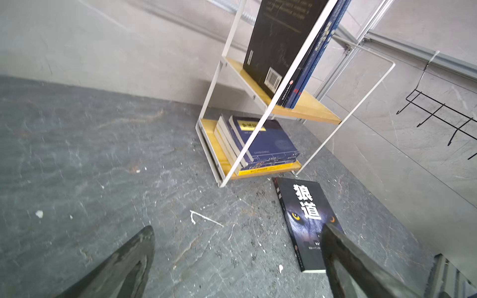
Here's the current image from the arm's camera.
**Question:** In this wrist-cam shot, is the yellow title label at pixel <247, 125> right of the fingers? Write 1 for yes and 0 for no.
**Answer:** 1

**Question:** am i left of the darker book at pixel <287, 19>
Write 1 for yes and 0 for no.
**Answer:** 1

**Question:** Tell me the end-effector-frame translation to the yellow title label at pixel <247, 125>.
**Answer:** right 2.5 cm, down 6.9 cm, forward 34.0 cm

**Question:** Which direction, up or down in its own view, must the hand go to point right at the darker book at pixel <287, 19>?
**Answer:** up

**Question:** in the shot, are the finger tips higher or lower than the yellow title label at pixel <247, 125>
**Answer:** lower

